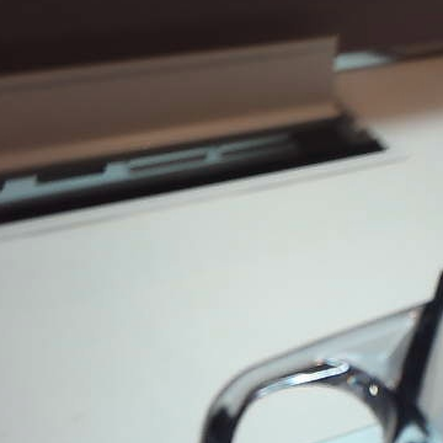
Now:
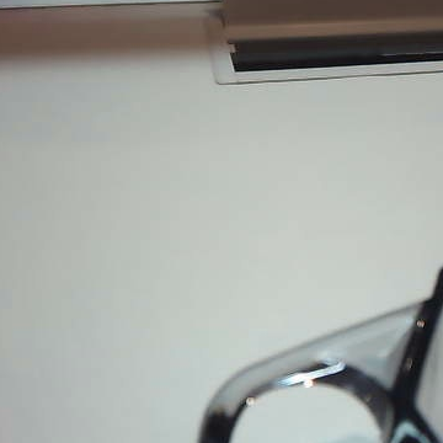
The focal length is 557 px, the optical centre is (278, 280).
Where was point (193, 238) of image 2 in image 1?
out of view
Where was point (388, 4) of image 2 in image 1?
[60, 127]
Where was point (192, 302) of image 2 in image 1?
out of view
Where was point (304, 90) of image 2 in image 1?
out of view
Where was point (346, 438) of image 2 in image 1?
out of view
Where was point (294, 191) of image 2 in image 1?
out of view
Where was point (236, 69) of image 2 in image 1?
out of view
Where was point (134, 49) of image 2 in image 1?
out of view
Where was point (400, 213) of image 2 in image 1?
out of view
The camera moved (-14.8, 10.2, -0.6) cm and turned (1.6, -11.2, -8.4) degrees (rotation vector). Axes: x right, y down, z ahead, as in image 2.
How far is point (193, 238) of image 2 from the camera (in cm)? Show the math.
In image 1: out of view, so can't triangulate
Estimated depth ≈ 25.4 cm
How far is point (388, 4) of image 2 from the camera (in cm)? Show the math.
In image 1: (60, 127)
Lens distortion: small
With the camera's turn undone = (60, 127) rotated by (-1.6, 11.2, 8.4) degrees = (200, 130)
Parallax in x = 200 - 388 = -188 px
Pixels from centre = 200 - 278 = -78 px
Depth = (focal length · move right - pixels from centre · move ahead) / parallax = (557 · (-14.8) - (-78) · (-0.6)) / (-188) = (-8243.6 - 46.8) / (-188) = -8290.4 / (-188) = 44.1 cm
